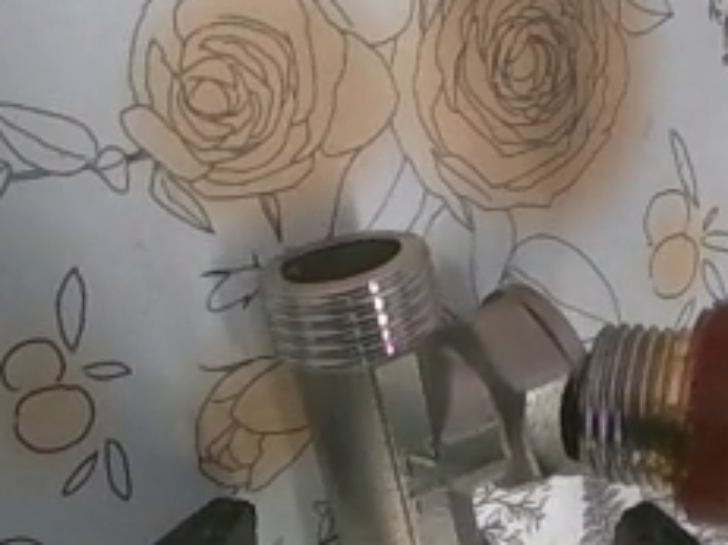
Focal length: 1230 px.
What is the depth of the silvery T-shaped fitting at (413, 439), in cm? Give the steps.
Actual span ≈ 3.0 cm
Edges: (320, 466), (563, 397)
Apparent span = √((563 − 320)² + (466 − 397)²) = 253 px
Distance = focal length × actual span ÷ apparent span = 1230 × 3.0 ÷ 253 = 14.6 cm
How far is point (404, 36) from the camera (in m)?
0.147
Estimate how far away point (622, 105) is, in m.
0.172
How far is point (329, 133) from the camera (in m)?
0.145
